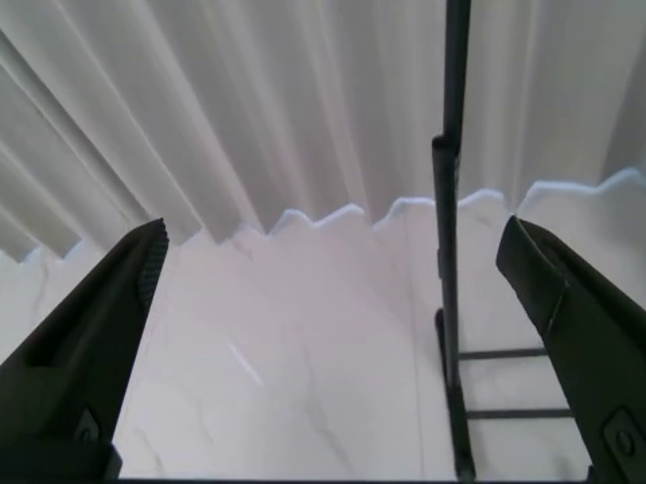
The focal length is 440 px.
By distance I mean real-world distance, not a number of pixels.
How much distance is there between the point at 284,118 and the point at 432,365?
29.69 inches

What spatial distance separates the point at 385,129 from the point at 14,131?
1.041 metres

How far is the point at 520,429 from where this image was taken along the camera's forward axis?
3.162 ft

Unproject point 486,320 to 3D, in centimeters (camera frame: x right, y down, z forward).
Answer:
(41.9, 20.3, 114.1)

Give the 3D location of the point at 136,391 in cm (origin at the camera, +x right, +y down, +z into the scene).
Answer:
(-51.7, 41.8, 118.0)

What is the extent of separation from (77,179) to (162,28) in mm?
600

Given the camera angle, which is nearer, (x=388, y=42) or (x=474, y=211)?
(x=388, y=42)

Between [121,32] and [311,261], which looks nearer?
[121,32]

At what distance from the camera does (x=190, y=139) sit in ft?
4.113

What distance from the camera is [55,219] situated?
151.2 centimetres

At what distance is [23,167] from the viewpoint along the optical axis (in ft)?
4.020

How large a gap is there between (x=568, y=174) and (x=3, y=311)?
1.934 metres

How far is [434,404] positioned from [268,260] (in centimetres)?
66.6

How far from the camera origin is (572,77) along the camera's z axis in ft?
3.542

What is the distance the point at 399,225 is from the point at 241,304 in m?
0.554

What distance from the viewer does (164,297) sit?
138.5 centimetres

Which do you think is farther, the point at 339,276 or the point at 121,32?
the point at 339,276

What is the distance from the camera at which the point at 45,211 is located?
147.4 centimetres

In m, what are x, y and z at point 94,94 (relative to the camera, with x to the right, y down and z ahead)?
(-0.600, -0.389, 1.115)

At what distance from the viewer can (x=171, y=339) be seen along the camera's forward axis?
1.289m

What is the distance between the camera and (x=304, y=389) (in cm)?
111.6
